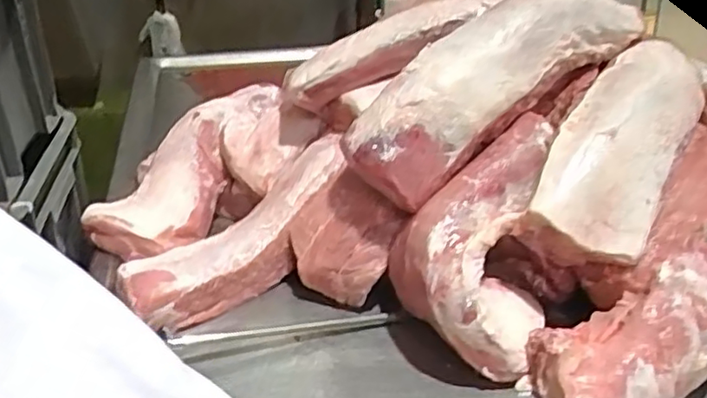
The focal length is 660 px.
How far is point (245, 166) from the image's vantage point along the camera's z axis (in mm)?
957

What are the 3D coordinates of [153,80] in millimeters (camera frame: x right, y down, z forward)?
(-494, -293, 1635)

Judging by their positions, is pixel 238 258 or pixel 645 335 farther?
pixel 238 258

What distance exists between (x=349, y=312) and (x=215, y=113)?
416 millimetres

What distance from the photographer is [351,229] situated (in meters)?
0.798

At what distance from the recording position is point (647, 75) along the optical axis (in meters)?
0.835

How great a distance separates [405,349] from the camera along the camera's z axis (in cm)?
75.2

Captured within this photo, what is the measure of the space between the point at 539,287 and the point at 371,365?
231 mm

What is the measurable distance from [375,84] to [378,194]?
19.1cm

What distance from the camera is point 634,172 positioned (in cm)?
73.9

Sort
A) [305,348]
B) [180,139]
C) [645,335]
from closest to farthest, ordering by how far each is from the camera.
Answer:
[645,335] < [305,348] < [180,139]

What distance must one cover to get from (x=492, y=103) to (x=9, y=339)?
649mm

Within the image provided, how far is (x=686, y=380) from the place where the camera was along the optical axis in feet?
2.097

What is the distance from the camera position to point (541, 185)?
28.81 inches

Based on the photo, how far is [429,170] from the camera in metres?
0.770

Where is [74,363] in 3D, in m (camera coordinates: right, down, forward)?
(-0.103, 0.061, 0.245)

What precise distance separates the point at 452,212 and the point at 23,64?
535mm

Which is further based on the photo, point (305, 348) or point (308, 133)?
point (308, 133)

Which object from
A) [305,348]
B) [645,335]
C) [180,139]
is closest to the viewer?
[645,335]

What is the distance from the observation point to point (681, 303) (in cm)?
66.6

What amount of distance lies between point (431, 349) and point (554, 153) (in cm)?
26.8

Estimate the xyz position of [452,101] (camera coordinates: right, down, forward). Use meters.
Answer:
(0.117, -0.114, 0.776)

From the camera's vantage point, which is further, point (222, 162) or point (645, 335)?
point (222, 162)
